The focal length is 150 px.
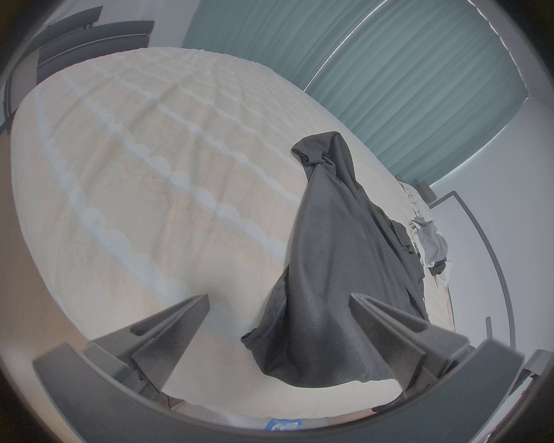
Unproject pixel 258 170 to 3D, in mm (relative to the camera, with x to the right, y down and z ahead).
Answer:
(-23, -63, 182)

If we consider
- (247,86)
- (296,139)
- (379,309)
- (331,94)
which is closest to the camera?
(379,309)

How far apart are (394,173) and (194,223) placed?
1.982 metres

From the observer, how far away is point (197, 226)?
0.112 meters

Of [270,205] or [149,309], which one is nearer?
[149,309]

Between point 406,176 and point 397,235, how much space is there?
166.2 centimetres

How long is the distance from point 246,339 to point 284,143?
0.920 feet

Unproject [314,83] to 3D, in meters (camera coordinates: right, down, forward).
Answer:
(0.345, -1.283, 1.094)

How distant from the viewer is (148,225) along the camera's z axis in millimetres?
93

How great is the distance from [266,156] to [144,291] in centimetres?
20.3

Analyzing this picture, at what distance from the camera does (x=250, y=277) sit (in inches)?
4.54

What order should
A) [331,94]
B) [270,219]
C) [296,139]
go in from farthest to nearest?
1. [331,94]
2. [296,139]
3. [270,219]

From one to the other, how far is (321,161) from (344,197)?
0.078 meters

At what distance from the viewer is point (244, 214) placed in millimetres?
141

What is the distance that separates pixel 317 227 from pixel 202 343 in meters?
0.153

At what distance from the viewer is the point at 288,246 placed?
15.0cm

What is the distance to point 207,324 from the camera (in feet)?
0.277

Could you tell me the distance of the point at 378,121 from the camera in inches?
44.36

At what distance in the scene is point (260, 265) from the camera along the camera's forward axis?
0.411 feet

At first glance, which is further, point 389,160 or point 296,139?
point 389,160

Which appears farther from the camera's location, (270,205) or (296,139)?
(296,139)

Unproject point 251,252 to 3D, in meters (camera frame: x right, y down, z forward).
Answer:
(-0.021, 0.026, 0.127)

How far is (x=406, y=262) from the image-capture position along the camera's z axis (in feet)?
0.969
